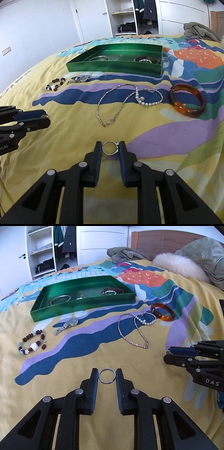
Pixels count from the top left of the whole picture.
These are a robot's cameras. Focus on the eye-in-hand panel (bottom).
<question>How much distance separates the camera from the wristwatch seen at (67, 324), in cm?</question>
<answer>Roughly 21.9 cm from the viewpoint.</answer>
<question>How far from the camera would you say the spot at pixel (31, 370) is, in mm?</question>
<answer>143 mm or so.</answer>
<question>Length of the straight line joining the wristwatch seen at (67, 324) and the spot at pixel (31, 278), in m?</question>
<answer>It's about 1.524 m.</answer>
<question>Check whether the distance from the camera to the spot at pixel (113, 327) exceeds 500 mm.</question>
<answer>no</answer>
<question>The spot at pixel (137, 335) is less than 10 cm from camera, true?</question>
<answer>no</answer>
